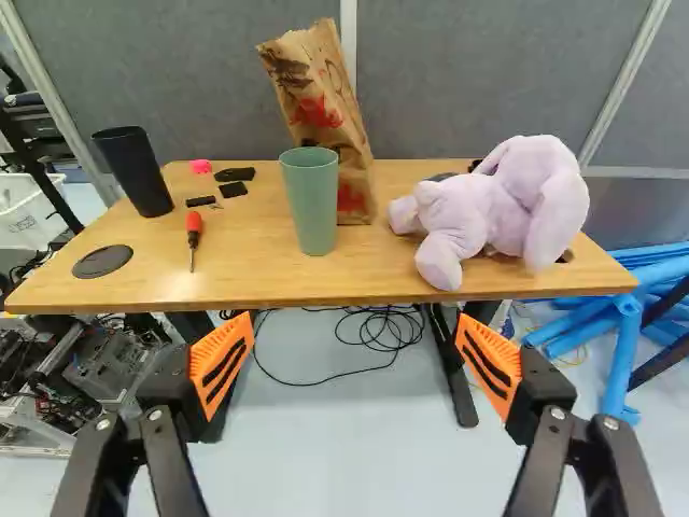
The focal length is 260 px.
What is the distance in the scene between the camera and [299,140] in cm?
42.4

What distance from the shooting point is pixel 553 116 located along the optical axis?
832 mm

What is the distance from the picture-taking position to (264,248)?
0.480 meters

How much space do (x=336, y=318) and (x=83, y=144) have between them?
108.4cm

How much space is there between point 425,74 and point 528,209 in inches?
23.21

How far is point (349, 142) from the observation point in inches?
16.94

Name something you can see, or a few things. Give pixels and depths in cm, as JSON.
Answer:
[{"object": "green cup", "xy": [310, 205], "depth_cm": 39.4}, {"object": "plush toy", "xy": [490, 217], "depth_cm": 40.8}, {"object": "screwdriver", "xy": [194, 227], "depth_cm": 49.6}, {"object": "bag", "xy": [333, 124], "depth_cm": 40.3}, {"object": "black cup", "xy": [136, 171], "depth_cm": 50.1}, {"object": "flat black disc", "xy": [101, 262], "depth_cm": 44.7}]

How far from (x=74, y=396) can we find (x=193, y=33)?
100.2cm

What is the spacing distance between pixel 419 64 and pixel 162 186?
0.741 m

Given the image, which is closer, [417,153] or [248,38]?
[248,38]

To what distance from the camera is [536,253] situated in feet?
1.259

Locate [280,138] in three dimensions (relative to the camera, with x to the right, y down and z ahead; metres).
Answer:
(-0.231, -0.420, 0.828)

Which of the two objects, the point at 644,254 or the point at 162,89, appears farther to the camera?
the point at 644,254

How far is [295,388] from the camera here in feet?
3.155

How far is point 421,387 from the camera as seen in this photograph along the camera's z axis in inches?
38.29

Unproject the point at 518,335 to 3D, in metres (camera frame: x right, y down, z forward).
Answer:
(0.734, 0.295, 1.128)

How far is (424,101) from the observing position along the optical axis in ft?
2.565

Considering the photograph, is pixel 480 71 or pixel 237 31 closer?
pixel 237 31
